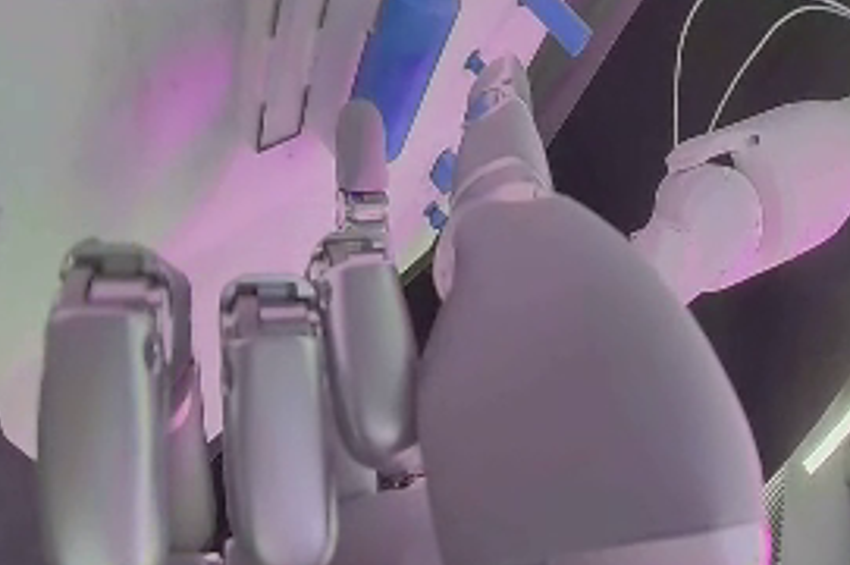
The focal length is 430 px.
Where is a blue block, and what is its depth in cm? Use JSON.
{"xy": [418, 14], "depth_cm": 12.7}
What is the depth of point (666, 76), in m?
0.65
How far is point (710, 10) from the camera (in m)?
0.57
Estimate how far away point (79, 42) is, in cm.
7.1
